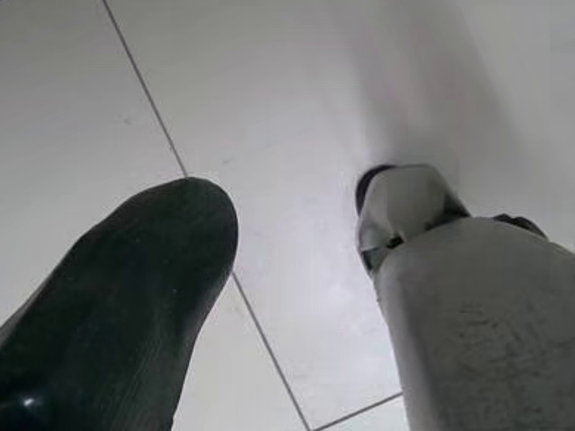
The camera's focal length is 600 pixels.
Prompt: Give the 3D distance separating the spot at pixel column 197, row 102 and the spot at pixel column 82, row 254. Answer in centimetres. No need to be exact. Digits only.
Response: 55

Prompt: i need the depth for the spot at pixel column 189, row 114
Answer in centimetres. No need to be exact. Digits only.
Response: 62

Prompt: Please report the distance between the lens and the spot at pixel column 93, row 319. Answer in centimetres. No need to be exact. Digits only.
Response: 7

Prompt: Tell me the distance from the viewpoint to the spot at pixel column 82, row 254. Answer in centimetres. No need to be exact. Digits only.
Response: 8

Prompt: What's the depth of the spot at pixel column 411, row 37 in this frame (centimetres)? No need to be exact. Digits only.
Response: 57

